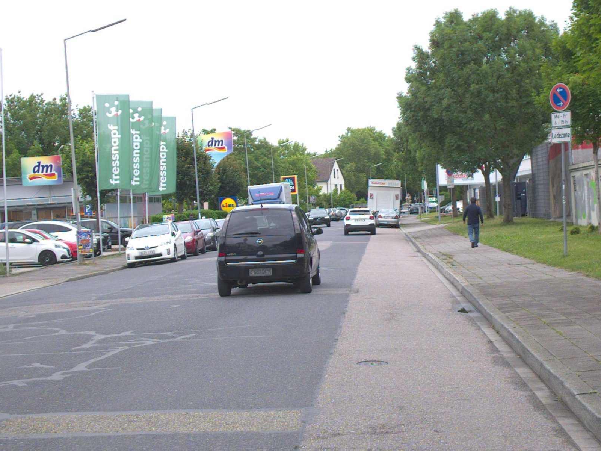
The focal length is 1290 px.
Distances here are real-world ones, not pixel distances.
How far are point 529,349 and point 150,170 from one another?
4591 centimetres

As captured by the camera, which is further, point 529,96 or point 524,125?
point 524,125

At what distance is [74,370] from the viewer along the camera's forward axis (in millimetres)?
12519

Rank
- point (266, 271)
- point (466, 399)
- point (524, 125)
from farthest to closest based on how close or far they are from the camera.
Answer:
point (524, 125)
point (266, 271)
point (466, 399)

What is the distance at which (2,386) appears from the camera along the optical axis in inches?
455

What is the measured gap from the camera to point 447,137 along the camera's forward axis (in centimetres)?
6168

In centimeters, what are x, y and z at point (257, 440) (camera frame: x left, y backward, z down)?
(28, -832, 138)

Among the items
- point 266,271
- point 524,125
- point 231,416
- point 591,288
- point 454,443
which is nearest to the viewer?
point 454,443

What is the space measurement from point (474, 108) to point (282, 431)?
5106 centimetres

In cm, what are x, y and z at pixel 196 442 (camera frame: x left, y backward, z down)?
(68, -843, 141)

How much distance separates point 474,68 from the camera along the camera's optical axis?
6636 centimetres

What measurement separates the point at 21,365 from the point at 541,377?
5361 millimetres

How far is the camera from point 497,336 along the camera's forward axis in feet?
50.1

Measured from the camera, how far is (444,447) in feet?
27.0

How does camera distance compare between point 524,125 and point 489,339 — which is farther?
point 524,125

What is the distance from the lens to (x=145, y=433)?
8.80 meters

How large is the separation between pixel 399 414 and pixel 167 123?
52439mm

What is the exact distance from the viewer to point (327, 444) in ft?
26.9

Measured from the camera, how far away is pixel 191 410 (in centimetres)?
975

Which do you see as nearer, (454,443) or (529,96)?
(454,443)

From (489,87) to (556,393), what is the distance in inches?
1912

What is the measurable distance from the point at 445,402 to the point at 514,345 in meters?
4.54

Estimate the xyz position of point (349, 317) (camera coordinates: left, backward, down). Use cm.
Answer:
(-69, -1795, 128)
